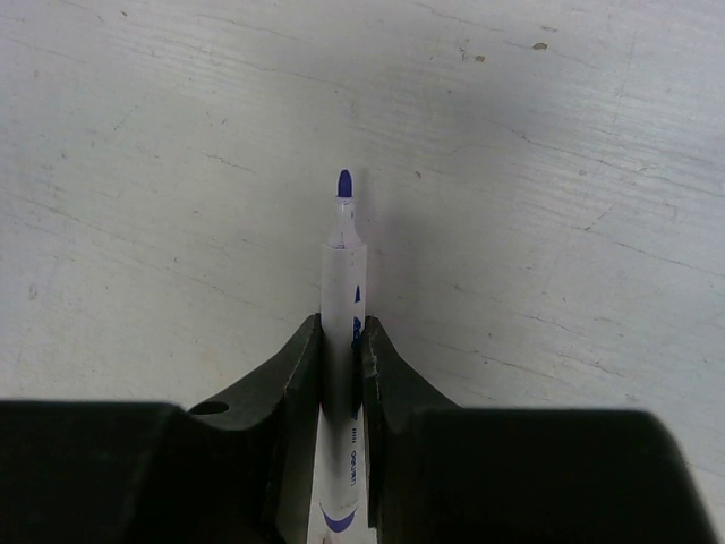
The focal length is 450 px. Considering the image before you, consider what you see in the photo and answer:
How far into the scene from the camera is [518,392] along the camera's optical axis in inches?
5.66

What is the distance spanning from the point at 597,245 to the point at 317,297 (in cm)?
8.8

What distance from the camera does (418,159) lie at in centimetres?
13.0

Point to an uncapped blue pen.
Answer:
(342, 266)

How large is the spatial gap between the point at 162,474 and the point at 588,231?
0.403ft

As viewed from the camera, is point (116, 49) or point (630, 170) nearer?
point (630, 170)

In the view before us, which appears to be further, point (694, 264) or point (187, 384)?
point (187, 384)

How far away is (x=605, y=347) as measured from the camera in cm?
13.3

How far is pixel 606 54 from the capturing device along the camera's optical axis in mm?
111

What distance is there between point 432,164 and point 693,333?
0.089m

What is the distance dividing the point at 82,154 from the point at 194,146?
0.154 feet

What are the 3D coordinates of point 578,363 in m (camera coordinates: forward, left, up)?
(0.136, -0.066, -0.026)

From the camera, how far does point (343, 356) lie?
0.429ft

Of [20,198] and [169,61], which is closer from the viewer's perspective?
[169,61]

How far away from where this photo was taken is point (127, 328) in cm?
17.7

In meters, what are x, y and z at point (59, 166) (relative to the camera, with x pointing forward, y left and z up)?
(0.163, 0.112, 0.042)

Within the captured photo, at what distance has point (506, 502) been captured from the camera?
3.0 centimetres

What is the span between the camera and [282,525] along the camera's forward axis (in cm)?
7.6
